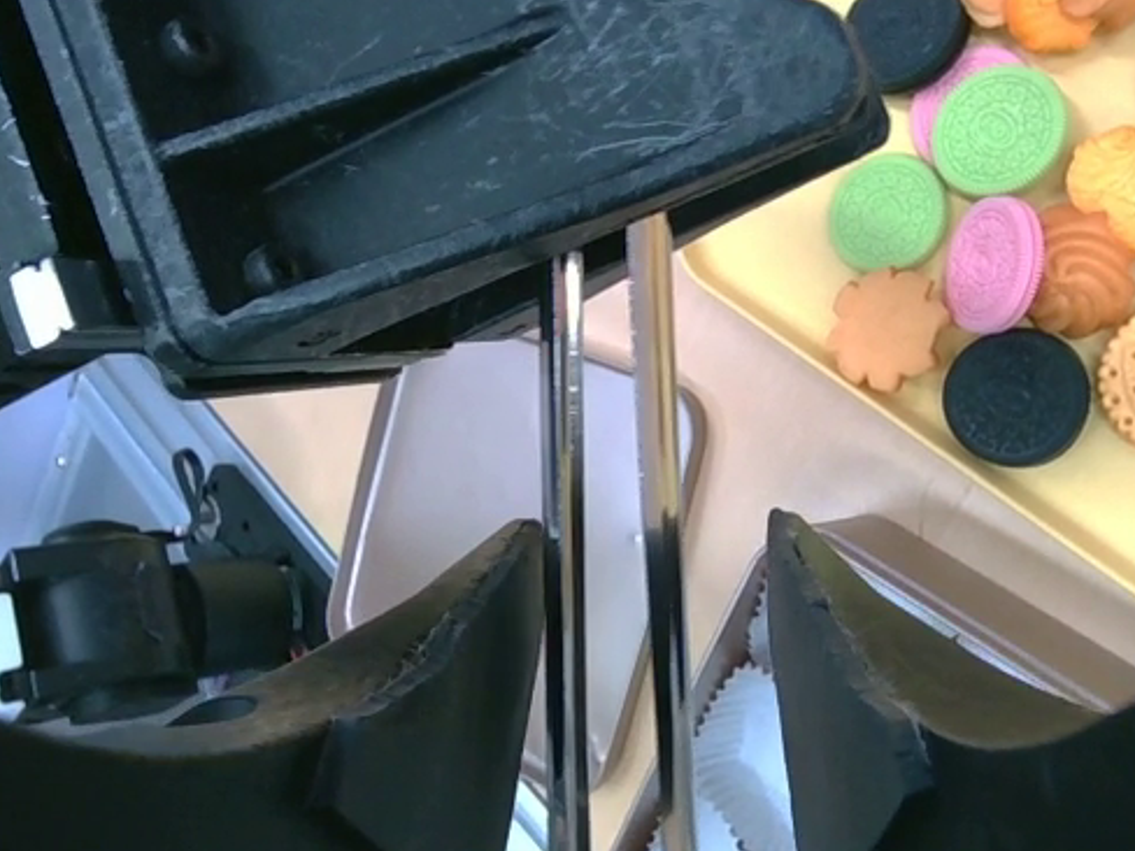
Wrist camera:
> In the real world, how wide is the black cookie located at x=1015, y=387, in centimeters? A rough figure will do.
5 cm
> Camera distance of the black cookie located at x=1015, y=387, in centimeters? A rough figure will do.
30 cm
